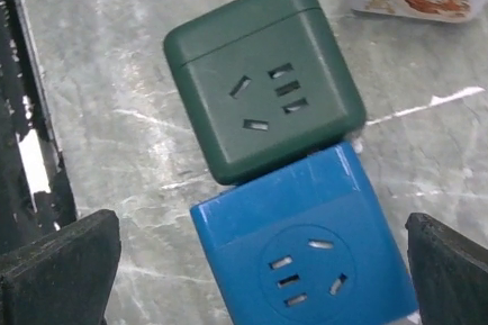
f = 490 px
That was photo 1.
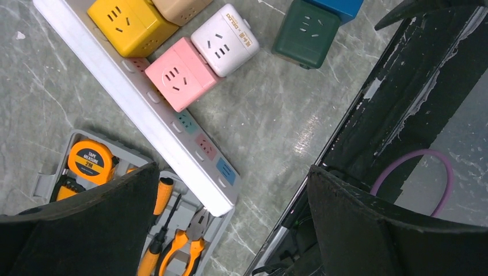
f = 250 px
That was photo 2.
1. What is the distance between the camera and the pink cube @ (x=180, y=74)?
268 mm.
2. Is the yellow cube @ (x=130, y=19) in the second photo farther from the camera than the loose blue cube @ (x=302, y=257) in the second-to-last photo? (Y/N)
Y.
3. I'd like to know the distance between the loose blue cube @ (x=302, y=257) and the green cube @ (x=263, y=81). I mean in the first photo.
58 mm.
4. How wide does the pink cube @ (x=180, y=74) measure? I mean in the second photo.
60 mm.
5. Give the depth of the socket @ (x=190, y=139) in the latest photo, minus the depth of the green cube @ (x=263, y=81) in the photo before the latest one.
134 mm.
